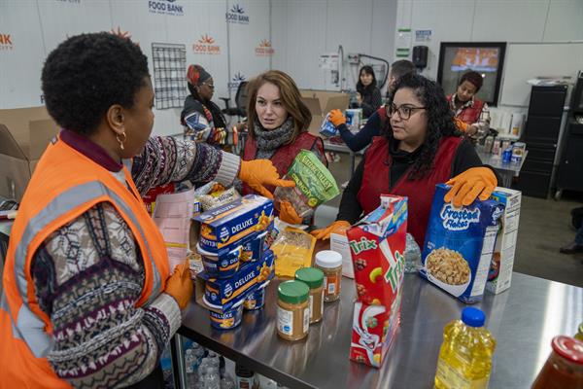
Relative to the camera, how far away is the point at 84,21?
4777mm

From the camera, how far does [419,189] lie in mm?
1688

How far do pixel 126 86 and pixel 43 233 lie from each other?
1.13 ft

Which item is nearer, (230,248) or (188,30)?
(230,248)

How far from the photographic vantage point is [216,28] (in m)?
6.68

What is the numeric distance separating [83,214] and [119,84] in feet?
0.93

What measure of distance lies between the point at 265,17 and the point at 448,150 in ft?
23.0

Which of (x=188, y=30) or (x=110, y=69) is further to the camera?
(x=188, y=30)

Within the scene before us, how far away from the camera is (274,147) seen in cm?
212

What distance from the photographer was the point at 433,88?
5.69 feet

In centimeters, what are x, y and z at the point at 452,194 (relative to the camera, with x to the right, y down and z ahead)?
(47, 0, 114)

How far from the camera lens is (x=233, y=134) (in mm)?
4023

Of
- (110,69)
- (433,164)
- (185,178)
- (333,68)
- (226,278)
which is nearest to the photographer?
(110,69)

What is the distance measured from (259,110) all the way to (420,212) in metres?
0.99

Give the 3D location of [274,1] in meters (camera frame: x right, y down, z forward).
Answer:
(-0.34, -3.89, 7.80)

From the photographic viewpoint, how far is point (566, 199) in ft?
17.0

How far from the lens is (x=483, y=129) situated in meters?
3.87

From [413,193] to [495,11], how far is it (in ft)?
16.5

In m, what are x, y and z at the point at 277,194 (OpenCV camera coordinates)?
(-0.06, 0.00, 1.61)

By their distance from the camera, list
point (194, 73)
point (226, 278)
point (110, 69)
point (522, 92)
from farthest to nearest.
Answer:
1. point (522, 92)
2. point (194, 73)
3. point (226, 278)
4. point (110, 69)

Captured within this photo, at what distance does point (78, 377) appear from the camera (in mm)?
732

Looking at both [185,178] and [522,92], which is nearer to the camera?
[185,178]

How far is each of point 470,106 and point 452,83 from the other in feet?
6.23
